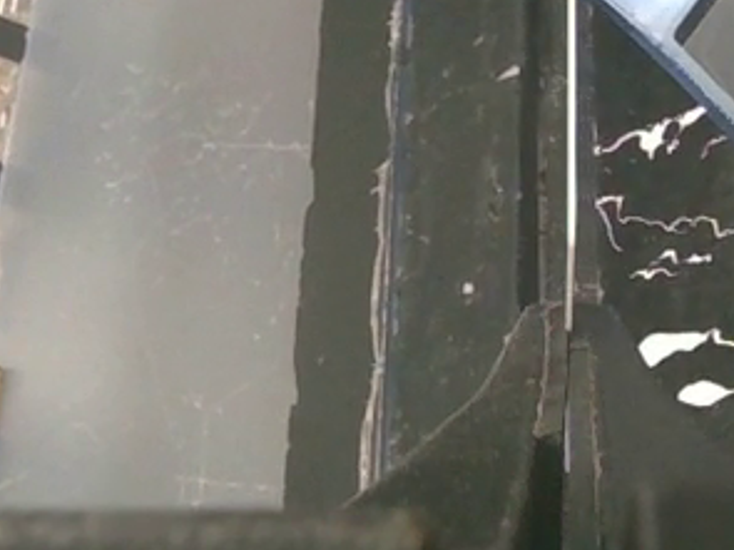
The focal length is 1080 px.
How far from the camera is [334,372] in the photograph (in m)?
0.411

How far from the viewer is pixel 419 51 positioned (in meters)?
0.419

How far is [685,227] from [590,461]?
21.7 cm

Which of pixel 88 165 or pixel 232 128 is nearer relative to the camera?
pixel 232 128

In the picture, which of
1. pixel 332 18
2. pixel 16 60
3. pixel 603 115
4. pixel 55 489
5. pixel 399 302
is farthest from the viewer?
pixel 16 60

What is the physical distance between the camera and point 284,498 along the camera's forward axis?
41.7cm

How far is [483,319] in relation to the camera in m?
0.356

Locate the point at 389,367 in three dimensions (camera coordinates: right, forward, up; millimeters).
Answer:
(9, 386, -32)

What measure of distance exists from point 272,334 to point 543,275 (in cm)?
14.6

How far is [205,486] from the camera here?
46.6 centimetres

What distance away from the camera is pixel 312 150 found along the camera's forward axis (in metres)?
0.460

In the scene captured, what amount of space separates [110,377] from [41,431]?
7.8cm

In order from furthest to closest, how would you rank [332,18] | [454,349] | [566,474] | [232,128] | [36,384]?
[36,384], [232,128], [332,18], [454,349], [566,474]

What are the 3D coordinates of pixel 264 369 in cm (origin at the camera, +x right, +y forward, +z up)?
(-3.8, 45.0, -3.7)

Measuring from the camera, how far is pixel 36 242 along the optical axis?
27.76 inches

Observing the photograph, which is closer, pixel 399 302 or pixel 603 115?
pixel 603 115

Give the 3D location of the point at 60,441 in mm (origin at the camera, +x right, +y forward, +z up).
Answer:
(-150, 594, -83)

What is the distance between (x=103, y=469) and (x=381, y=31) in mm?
250

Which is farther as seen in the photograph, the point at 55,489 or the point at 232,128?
the point at 55,489

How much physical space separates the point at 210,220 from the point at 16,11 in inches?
17.19

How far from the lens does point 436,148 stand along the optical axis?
0.397 m

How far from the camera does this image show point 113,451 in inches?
21.35

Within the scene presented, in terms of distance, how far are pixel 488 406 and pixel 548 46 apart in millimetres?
278
